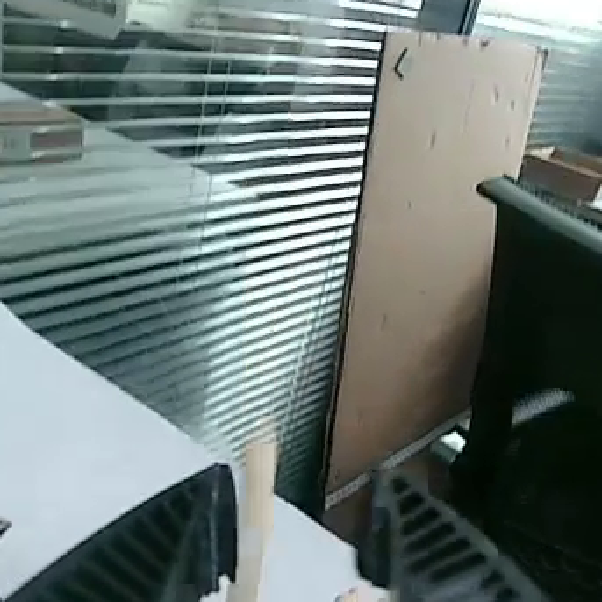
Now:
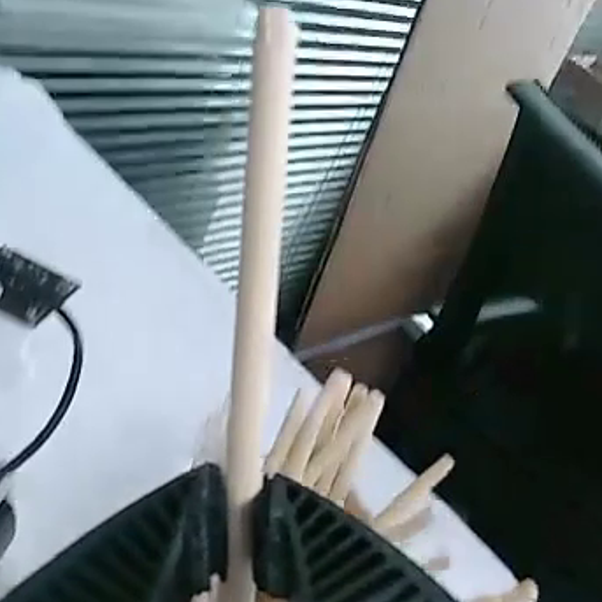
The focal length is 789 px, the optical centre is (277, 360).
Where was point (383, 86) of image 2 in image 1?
[351, 219]
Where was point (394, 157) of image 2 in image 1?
[380, 280]
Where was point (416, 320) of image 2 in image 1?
[447, 441]
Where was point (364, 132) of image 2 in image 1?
[343, 265]
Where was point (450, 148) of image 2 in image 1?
[434, 263]
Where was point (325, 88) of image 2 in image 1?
[295, 232]
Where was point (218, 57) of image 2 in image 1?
[180, 227]
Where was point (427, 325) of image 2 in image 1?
[459, 444]
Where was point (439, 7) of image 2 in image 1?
[387, 135]
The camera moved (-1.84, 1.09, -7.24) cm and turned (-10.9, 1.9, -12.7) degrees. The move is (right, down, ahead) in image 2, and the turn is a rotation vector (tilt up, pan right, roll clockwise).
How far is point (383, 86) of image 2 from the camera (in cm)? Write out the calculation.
Same point in image 1: (351, 219)
Lens distortion: small
Corrected for the turn = (351, 219) rotated by (10.9, -1.9, 12.7) degrees = (376, 77)
Parallax in y = 77 - 86 = -9 px, too small to triangulate
Estimated depth: about 120.3 cm
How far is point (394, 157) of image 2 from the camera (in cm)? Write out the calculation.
Same point in image 1: (380, 280)
Lens distortion: small
Corrected for the turn = (380, 280) rotated by (10.9, -1.9, 12.7) degrees = (389, 148)
Parallax in y = 148 - 157 = -9 px, too small to triangulate
Estimated depth: about 121.1 cm
